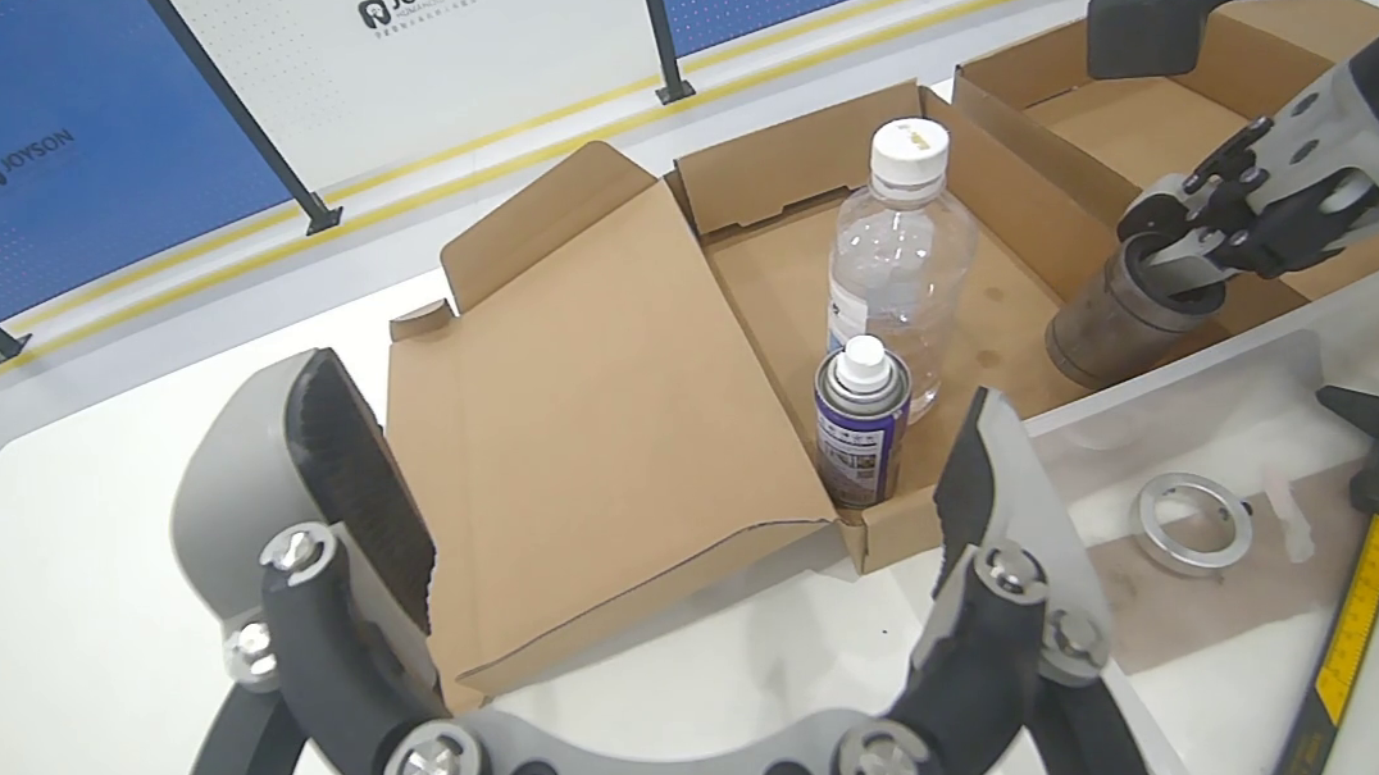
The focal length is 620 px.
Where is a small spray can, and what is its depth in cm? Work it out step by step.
Pixel: (863, 386)
Opposite edges: (817, 421), (906, 421)
Apparent span = 906 - 817 = 89 px
Physical span ≈ 4.1 cm
Distance = focal length · physical span / apparent span = 620 · 4.1 / 89 = 28.6 cm
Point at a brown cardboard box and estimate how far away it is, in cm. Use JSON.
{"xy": [601, 437], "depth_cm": 37.0}
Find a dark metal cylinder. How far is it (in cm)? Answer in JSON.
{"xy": [1114, 329], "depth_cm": 29.2}
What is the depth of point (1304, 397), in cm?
31.5
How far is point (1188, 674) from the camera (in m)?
0.259
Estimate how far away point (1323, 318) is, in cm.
24.9
